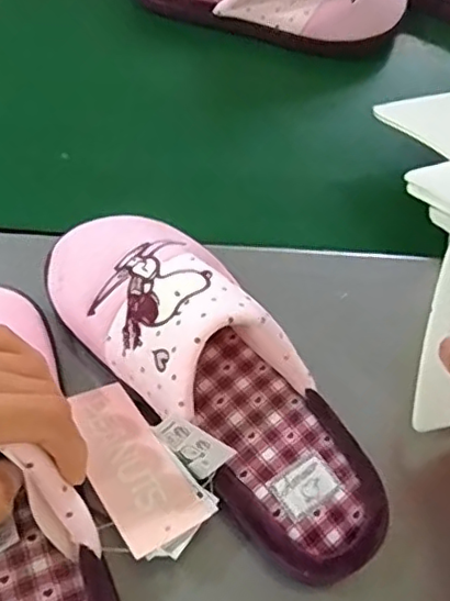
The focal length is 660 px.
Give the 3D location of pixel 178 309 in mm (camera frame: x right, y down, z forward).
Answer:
(-24, 5, 344)

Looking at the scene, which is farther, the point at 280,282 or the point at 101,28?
the point at 101,28

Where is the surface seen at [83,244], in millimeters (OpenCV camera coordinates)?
(-88, -35, 411)

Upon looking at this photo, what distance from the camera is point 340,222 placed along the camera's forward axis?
53.3cm

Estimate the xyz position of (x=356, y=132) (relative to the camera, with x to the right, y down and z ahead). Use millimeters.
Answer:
(114, -145, 564)

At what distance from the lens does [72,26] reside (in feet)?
1.901

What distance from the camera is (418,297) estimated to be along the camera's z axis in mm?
455

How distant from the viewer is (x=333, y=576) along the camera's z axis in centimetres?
33.8

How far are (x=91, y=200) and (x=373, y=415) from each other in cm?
27.0

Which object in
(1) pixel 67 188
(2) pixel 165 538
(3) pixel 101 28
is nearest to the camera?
(2) pixel 165 538

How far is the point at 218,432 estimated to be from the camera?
1.211ft

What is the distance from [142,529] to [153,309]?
112mm

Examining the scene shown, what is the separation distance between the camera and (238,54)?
1.925 feet

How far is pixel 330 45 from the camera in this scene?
1.980ft

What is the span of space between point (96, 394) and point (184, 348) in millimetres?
73

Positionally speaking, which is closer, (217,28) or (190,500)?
(190,500)

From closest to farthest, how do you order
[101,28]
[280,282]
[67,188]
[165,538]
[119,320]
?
[165,538]
[119,320]
[280,282]
[67,188]
[101,28]

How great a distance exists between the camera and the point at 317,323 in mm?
438

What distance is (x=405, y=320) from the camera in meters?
0.449

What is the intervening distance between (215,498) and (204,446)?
29 millimetres

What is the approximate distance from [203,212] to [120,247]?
0.147m

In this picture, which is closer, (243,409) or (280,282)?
(243,409)

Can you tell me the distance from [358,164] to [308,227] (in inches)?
2.91
